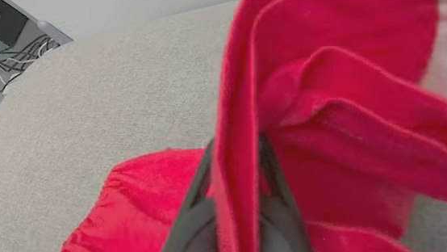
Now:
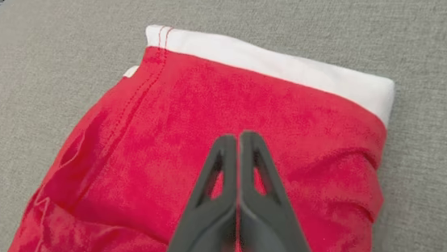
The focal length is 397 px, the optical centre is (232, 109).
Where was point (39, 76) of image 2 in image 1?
[54, 143]
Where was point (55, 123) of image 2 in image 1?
[69, 185]
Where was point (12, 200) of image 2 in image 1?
out of view
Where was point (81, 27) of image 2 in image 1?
[89, 95]
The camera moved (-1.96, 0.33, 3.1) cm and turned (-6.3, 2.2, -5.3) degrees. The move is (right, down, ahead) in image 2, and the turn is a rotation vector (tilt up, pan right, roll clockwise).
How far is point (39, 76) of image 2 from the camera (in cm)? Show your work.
In image 1: (54, 143)
Lens distortion: small
Corrected for the turn = (54, 143) rotated by (6.3, -2.2, 5.3) degrees = (35, 82)
Disparity in y = 82 - 76 = 6 px, too small to triangulate
Depth ≈ 37.4 cm
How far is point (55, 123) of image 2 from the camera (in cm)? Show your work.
In image 1: (69, 185)
Lens distortion: small
Corrected for the turn = (69, 185) rotated by (6.3, -2.2, 5.3) degrees = (49, 125)
Disparity in x = 49 - 55 = -6 px, too small to triangulate
Depth ≈ 31.8 cm
